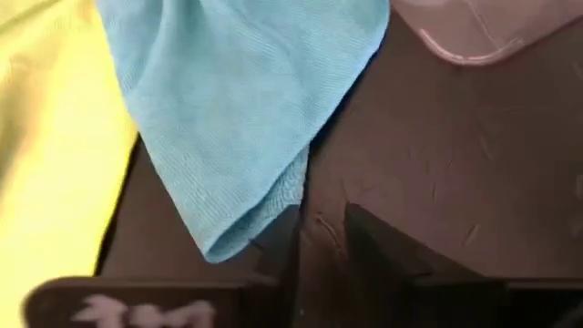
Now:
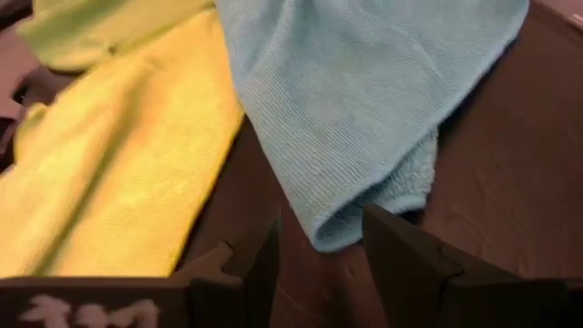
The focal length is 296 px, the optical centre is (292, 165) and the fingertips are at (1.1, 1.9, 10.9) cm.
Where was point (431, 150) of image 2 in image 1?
[300, 170]
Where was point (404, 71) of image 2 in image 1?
[283, 87]
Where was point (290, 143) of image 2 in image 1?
[181, 169]
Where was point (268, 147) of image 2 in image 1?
[162, 173]
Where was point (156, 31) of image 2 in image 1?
[24, 13]
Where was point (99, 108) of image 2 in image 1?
out of view
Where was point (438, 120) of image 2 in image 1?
[308, 140]
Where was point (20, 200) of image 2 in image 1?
out of view
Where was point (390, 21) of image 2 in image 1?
[271, 26]
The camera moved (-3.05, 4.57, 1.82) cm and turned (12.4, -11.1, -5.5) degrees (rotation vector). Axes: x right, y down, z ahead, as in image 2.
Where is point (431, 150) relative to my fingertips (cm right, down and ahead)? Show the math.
Match in image 1: (300, 170)
Lens distortion: small
Corrected for the turn = (300, 170) rotated by (-12.4, 11.1, 5.5) degrees = (356, 240)
Disparity in y = 240 - 150 = 90 px
Pixels from centre = 240 - 165 = 75 px
Depth = (focal length × move down - pixels from centre × move ahead) / disparity = (296 × 4.57 - 75 × 1.82) / 90 = (1352.72 - 136.5) / 90 = 1216.22 / 90 = 13.5 cm
Right of the camera = (x - centre x) × depth / focal length = (431 - 292) × 13.5 / 296 = 6.3 cm
Down from the camera = (y - centre y) × depth / focal length = (150 - 165) × 13.5 / 296 = -0.7 cm
From the fingertips = (right, down, depth) - fingertips = (6.3, -0.7, 13.5) - (1.1, 1.9, 10.9) = (5.2, -2.6, 2.6) cm
Is that point where the fingertips would close? no
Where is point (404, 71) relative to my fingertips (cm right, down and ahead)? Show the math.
Match in image 1: (283, 87)
Lens distortion: small
Corrected for the turn = (283, 87) rotated by (-12.4, 11.1, 5.5) degrees = (345, 154)
Disparity in y = 154 - 71 = 83 px
Pixels from centre = 154 - 165 = -11 px
Depth = (focal length × move down - pixels from centre × move ahead) / disparity = (296 × 4.57 - (-11) × 1.82) / 83 = (1352.72 - (-20.02)) / 83 = 1372.74 / 83 = 16.5 cm
Right of the camera = (x - centre x) × depth / focal length = (404 - 292) × 16.5 / 296 = 6.2 cm
Down from the camera = (y - centre y) × depth / focal length = (71 - 165) × 16.5 / 296 = -5.2 cm
From the fingertips = (right, down, depth) - fingertips = (6.2, -5.2, 16.5) - (1.1, 1.9, 10.9) = (5.1, -7.1, 5.6) cm
Is that point where the fingertips would close? no
